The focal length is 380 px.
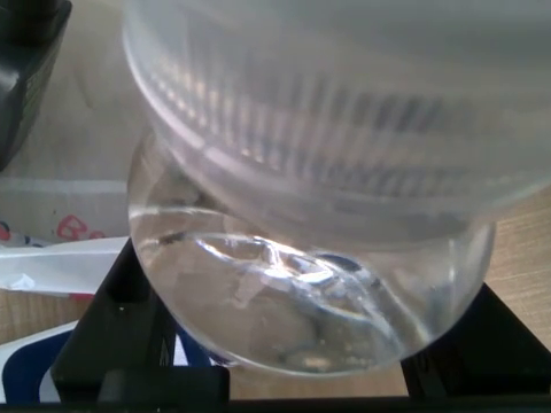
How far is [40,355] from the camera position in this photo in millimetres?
181

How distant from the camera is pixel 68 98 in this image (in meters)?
0.260

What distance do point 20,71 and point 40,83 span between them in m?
0.032

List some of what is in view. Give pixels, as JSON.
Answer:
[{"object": "bottle", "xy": [311, 286]}]

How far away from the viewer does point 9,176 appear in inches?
8.39

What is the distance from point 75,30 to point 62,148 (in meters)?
0.108

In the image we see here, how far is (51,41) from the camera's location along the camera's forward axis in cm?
15.6

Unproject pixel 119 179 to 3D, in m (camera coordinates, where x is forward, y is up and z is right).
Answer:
(0.263, 0.020, -0.113)

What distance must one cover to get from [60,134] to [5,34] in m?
0.113

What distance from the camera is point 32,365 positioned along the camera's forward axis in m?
0.178

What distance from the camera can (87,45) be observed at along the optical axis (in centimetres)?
28.2

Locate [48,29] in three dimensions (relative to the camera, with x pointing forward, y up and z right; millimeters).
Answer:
(148, 75, -95)

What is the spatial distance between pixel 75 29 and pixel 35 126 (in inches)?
3.87

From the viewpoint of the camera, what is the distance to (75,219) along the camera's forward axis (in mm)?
231

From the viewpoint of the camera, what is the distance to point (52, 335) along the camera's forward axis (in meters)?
0.191
